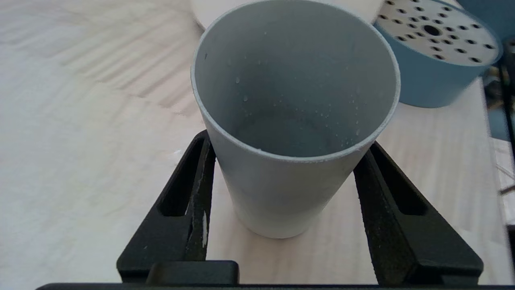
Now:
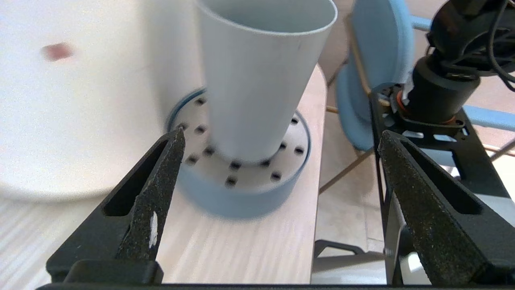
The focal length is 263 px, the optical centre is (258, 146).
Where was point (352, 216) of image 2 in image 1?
hidden
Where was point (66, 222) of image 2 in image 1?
hidden
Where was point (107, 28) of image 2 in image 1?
out of view
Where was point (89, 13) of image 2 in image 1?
out of view
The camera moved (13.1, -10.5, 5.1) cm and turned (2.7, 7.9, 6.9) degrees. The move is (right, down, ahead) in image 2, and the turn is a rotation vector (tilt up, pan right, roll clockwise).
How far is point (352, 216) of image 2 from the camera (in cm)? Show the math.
In image 1: hidden, so can't triangulate
Estimated depth ≈ 107.4 cm
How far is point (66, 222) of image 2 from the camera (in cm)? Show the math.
In image 1: hidden, so can't triangulate
Estimated depth ≈ 21.9 cm
